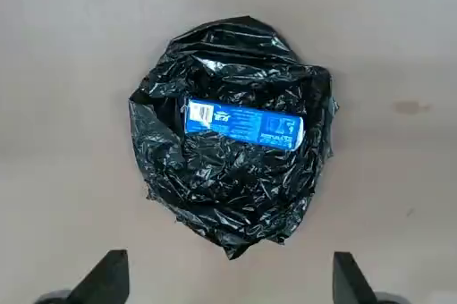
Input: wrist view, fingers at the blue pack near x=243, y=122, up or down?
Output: Up
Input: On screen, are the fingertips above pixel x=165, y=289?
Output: Yes
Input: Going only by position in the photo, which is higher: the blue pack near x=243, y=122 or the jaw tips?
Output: The blue pack near x=243, y=122
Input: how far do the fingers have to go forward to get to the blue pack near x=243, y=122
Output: 384 mm
